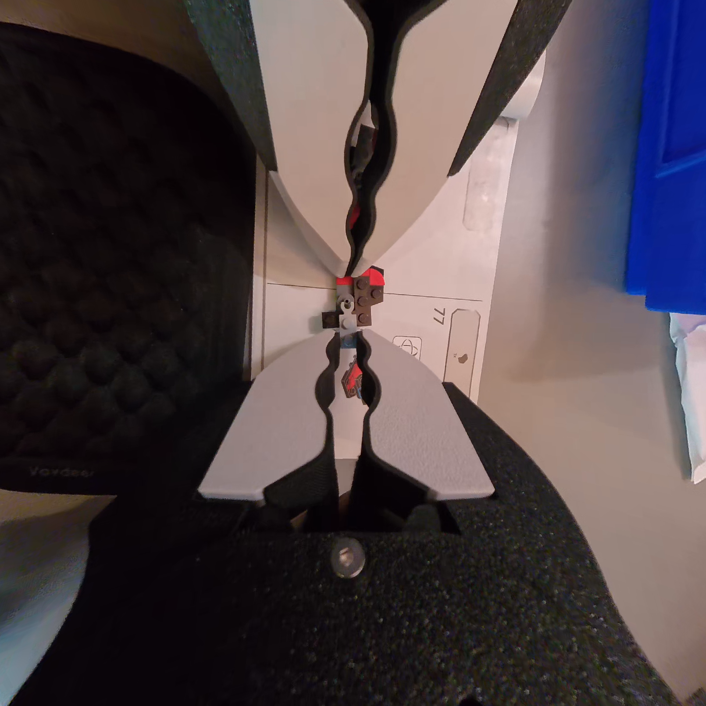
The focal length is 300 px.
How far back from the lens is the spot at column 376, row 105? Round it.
9 centimeters
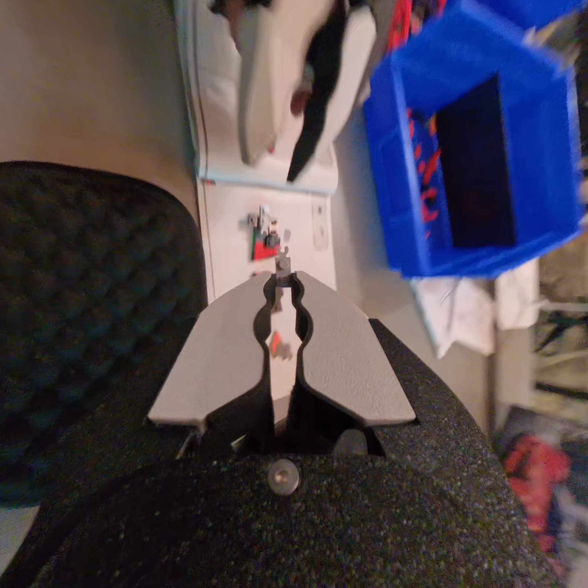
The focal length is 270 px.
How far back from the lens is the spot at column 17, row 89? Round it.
14 centimeters
